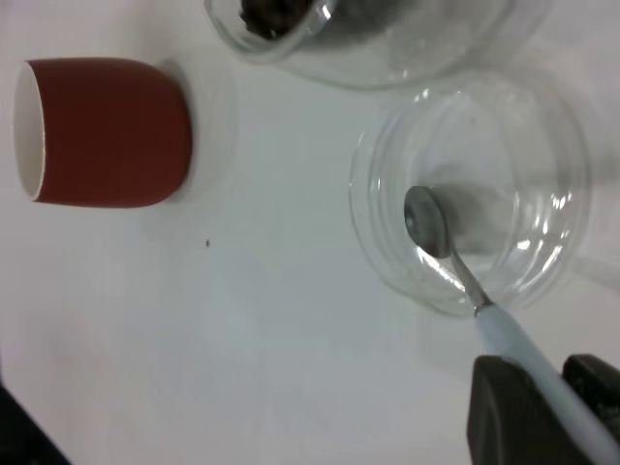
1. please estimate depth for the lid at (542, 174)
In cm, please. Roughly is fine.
19
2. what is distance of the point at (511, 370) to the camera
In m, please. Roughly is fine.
0.11
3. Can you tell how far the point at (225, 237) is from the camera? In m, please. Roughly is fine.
0.35
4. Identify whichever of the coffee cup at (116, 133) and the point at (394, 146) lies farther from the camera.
coffee cup at (116, 133)
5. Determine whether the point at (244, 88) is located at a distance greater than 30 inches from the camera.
No
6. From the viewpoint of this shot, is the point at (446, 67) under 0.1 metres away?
No
